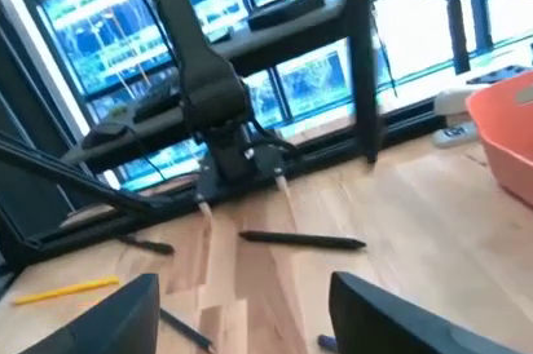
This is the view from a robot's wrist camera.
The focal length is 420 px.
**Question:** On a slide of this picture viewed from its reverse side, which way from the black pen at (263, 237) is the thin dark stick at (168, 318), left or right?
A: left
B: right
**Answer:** B

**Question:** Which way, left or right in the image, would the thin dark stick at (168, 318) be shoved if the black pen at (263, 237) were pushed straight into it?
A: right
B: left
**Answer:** B

